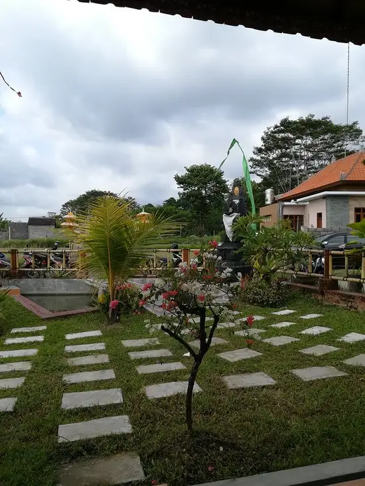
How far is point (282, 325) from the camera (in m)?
5.40
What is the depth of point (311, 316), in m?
5.92
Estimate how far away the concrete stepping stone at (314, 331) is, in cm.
498.2
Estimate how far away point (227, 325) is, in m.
5.11
